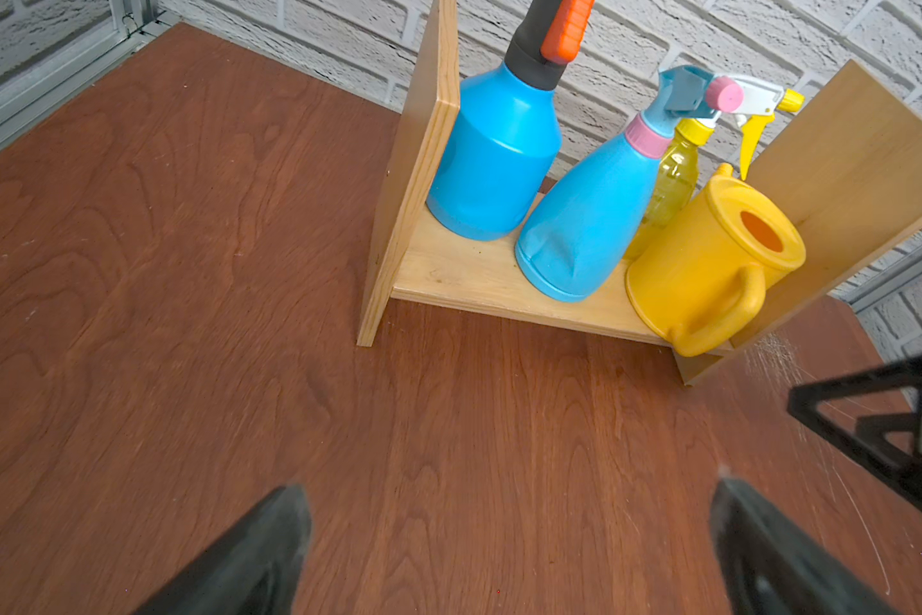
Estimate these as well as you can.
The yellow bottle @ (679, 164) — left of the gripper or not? no
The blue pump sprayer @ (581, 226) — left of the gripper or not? no
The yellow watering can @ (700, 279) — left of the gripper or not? no
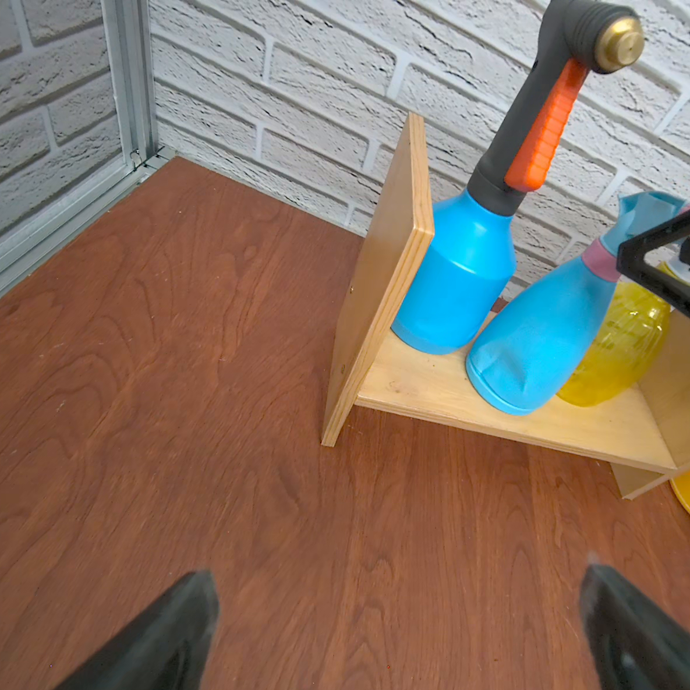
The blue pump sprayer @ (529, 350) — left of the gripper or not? no
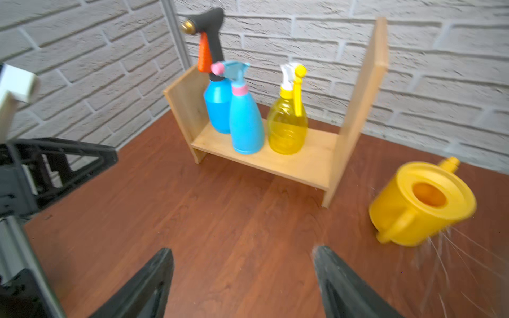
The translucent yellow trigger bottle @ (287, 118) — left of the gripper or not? no
